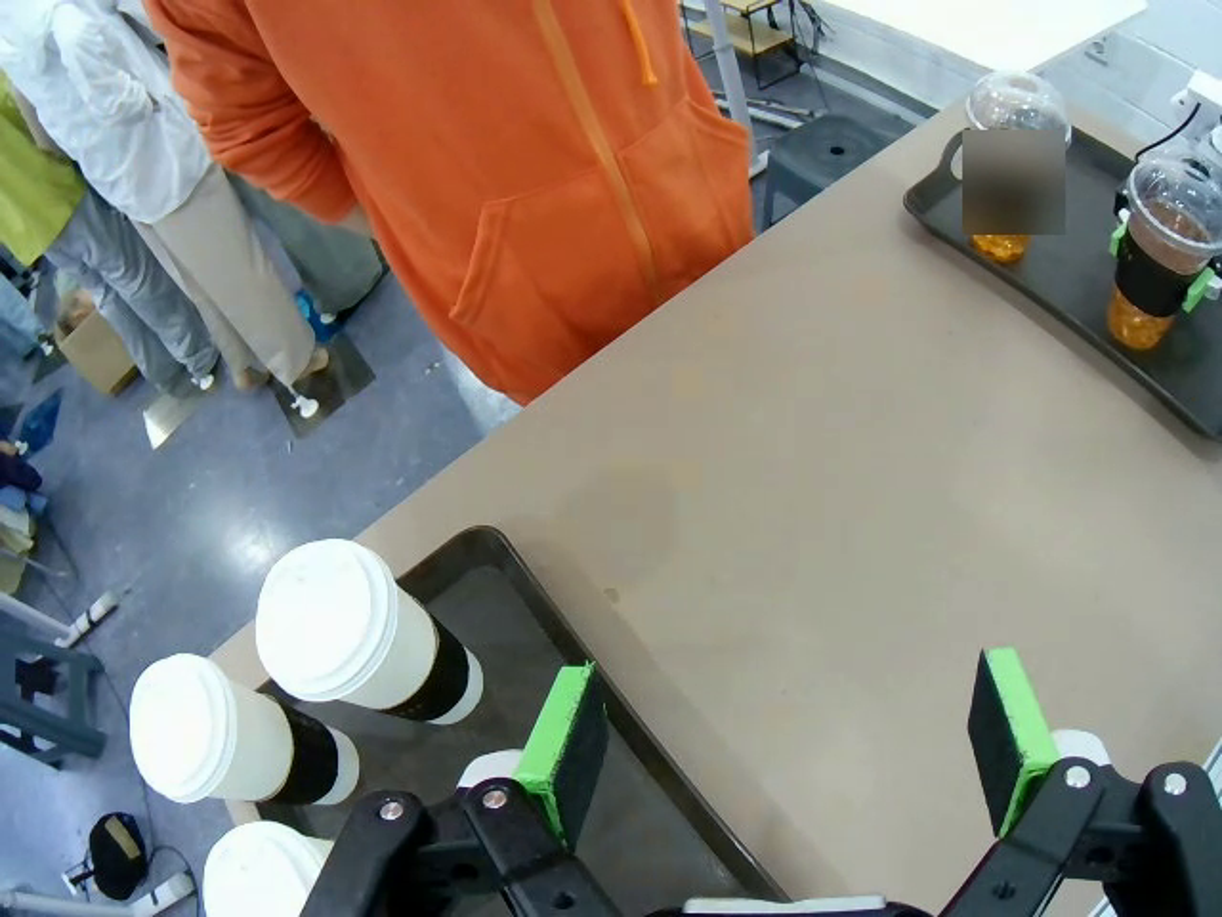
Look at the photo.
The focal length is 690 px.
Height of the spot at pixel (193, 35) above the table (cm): 37.2
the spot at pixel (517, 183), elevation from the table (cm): 14.0
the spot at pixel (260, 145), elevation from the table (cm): 25.0
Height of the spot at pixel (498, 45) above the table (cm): 26.3
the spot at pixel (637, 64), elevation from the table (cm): 19.7
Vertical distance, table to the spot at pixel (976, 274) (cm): 0.0
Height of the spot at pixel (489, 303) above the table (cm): 3.5
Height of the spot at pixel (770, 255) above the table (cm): 0.0
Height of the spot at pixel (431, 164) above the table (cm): 18.6
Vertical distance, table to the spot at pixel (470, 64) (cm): 25.8
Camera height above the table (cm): 46.5
